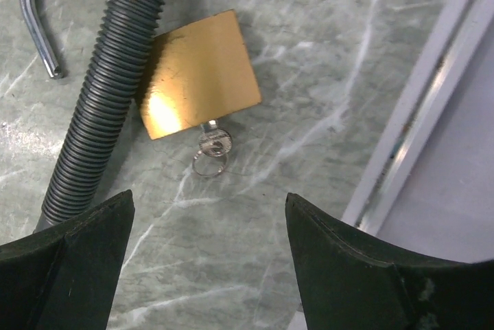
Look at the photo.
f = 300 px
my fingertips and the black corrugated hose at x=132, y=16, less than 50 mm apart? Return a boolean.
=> False
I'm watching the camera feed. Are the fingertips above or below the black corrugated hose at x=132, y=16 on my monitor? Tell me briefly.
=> The fingertips appear below the black corrugated hose at x=132, y=16 in the frame.
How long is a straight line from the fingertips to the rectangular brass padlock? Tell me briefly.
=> 60 mm away.
